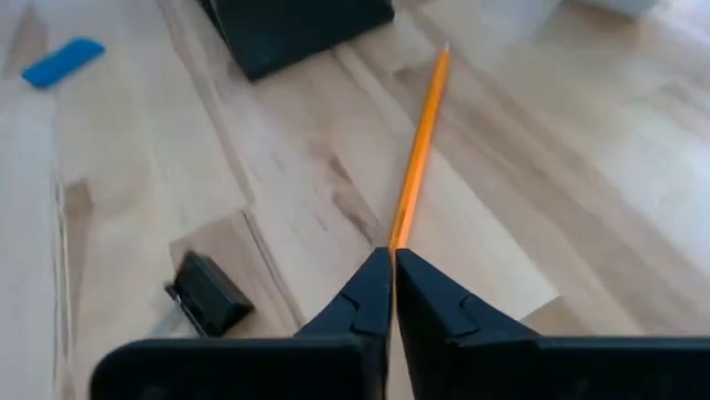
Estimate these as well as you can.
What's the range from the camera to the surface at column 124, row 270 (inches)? 6.2 in
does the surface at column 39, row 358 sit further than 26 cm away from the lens no
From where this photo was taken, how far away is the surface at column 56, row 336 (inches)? 5.7 in
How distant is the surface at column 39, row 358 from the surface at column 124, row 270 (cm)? 4.2 cm
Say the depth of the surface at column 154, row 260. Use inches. 6.3 in
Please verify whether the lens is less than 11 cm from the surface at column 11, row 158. no
